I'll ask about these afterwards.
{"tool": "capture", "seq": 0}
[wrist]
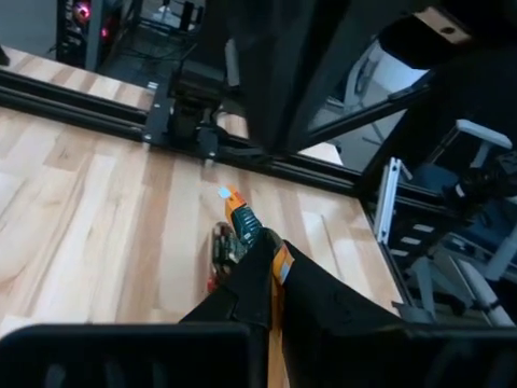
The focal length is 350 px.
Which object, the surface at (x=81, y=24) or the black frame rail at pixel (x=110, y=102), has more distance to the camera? The surface at (x=81, y=24).
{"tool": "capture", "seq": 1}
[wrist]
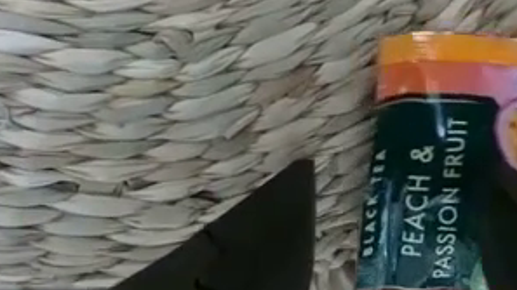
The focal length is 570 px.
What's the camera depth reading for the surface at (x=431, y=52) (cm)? 9 cm.
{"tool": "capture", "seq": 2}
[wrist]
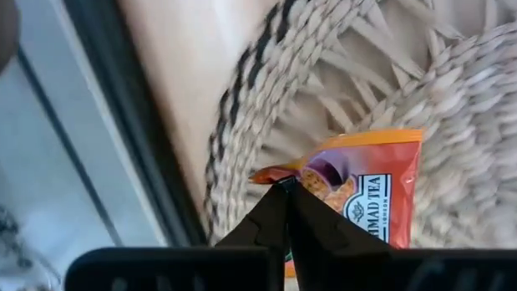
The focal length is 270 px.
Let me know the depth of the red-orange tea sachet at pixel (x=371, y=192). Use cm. 10 cm.
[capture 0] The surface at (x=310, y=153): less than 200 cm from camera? Yep.
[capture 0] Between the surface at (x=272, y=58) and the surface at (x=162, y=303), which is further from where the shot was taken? The surface at (x=162, y=303).
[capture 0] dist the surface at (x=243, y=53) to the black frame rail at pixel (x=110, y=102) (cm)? 55 cm.
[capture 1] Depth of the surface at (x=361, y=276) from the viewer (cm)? 11 cm.
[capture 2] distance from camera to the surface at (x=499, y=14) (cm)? 9 cm.
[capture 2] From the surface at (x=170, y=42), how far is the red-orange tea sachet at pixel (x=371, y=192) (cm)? 12 cm.
